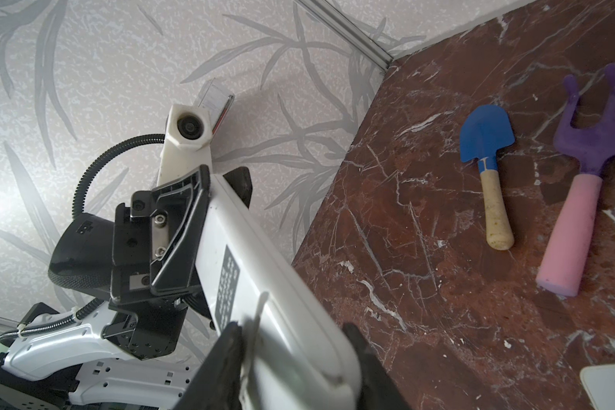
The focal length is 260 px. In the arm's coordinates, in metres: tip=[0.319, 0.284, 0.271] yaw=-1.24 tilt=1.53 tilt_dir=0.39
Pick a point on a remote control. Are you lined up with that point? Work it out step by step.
Remote control: pixel (247, 256)
Where the gripper would land if it went straight down: (284, 334)
Offset right in the picture: about 0.011 m, ignoring height (the point only appears left of the landing spot because of the viewpoint)
Offset up in the picture: about 0.014 m
Picture right, in the arm's axes = (cos(yaw), sin(yaw)) = (cos(-1.24), sin(-1.24)) = (0.325, -0.946)
Picture up, in the arm's axes = (-sin(yaw), cos(yaw)) = (0.946, 0.325)
Move = offset right * picture right + offset up * picture up = 0.011 * (0.325, -0.946) + 0.014 * (0.946, 0.325) = (0.017, -0.006) m
Goal = tip + move = (0.319, 0.284) + (0.017, -0.006) = (0.336, 0.278) m
Distance to move = sqrt(0.017^2 + (-0.006)^2) = 0.018 m
Lined up (within 0.02 m)? 0.018 < 0.02, so yes
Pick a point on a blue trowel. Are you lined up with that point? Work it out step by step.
Blue trowel: pixel (487, 159)
Where the gripper would land if it went straight down: (284, 334)
Offset right in the picture: about 0.095 m
Offset up in the picture: about 0.234 m
Picture right, in the arm's axes = (cos(yaw), sin(yaw)) = (cos(-1.24), sin(-1.24)) = (0.325, -0.946)
Picture up, in the arm's axes = (-sin(yaw), cos(yaw)) = (0.946, 0.325)
Move = offset right * picture right + offset up * picture up = 0.095 * (0.325, -0.946) + 0.234 * (0.946, 0.325) = (0.252, -0.014) m
Goal = tip + move = (0.319, 0.284) + (0.252, -0.014) = (0.571, 0.270) m
Distance to move = sqrt(0.252^2 + (-0.014)^2) = 0.252 m
Lined up (within 0.02 m)? 0.252 >= 0.02, so no
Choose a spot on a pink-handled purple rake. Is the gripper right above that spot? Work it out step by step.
Pink-handled purple rake: pixel (586, 207)
Where the gripper would land if it went straight down: (284, 334)
Offset right in the picture: about 0.108 m
Offset up in the picture: about 0.127 m
Picture right, in the arm's axes = (cos(yaw), sin(yaw)) = (cos(-1.24), sin(-1.24)) = (0.325, -0.946)
Picture up, in the arm's axes = (-sin(yaw), cos(yaw)) = (0.946, 0.325)
Move = offset right * picture right + offset up * picture up = 0.108 * (0.325, -0.946) + 0.127 * (0.946, 0.325) = (0.155, -0.061) m
Goal = tip + move = (0.319, 0.284) + (0.155, -0.061) = (0.474, 0.223) m
Distance to move = sqrt(0.155^2 + (-0.061)^2) = 0.167 m
Lined up (within 0.02 m)? 0.167 >= 0.02, so no
